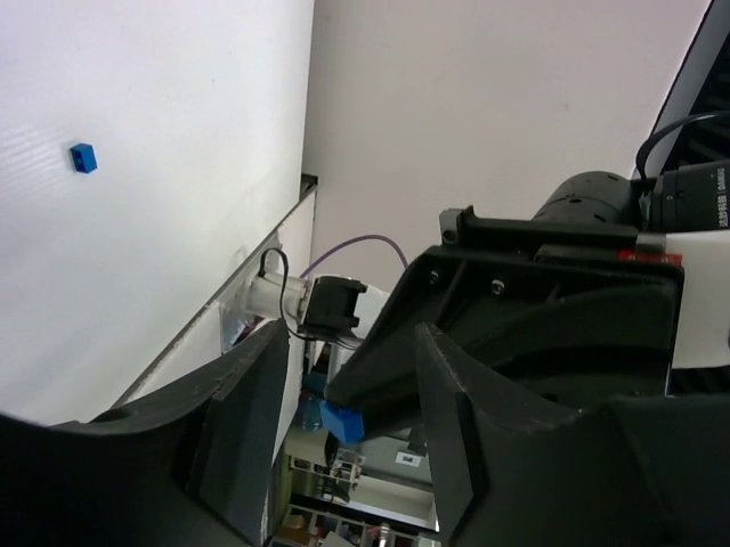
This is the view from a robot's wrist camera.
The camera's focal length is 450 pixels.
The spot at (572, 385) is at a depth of 16.9 centimetres.
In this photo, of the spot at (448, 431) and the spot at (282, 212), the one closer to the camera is the spot at (448, 431).
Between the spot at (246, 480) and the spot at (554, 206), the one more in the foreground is the spot at (246, 480).
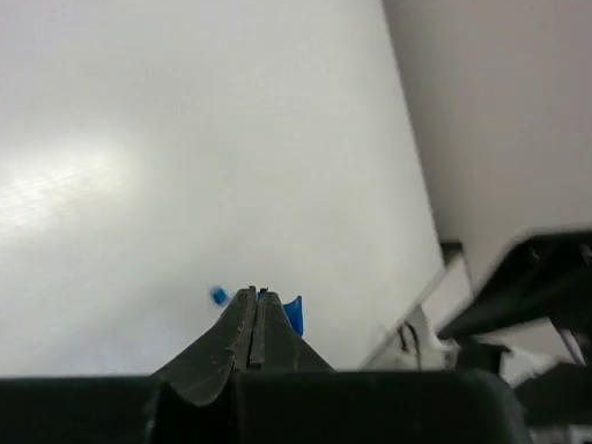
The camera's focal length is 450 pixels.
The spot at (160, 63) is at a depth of 42.2 centimetres.
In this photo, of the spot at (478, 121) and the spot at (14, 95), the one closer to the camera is the spot at (14, 95).
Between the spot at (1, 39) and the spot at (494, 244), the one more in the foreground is the spot at (1, 39).
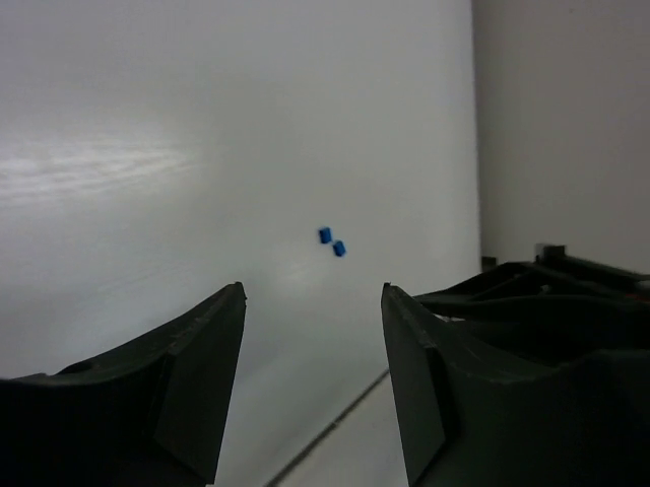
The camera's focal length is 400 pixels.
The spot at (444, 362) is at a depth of 7.5 centimetres.
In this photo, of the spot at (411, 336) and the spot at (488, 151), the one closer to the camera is the spot at (411, 336).
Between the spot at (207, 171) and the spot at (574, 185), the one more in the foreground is the spot at (207, 171).
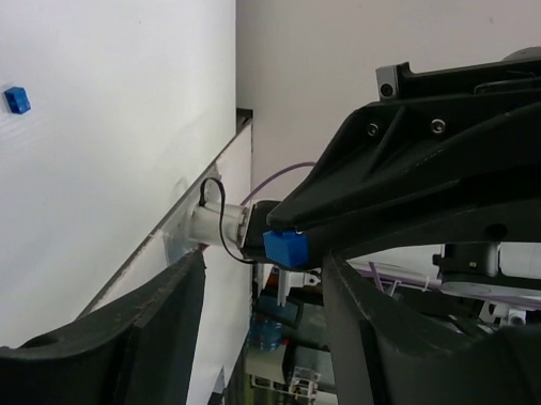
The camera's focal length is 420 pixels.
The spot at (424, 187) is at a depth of 14.7 centimetres.
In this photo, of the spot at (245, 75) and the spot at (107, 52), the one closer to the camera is the spot at (107, 52).
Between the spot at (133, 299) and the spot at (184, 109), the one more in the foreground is the spot at (133, 299).
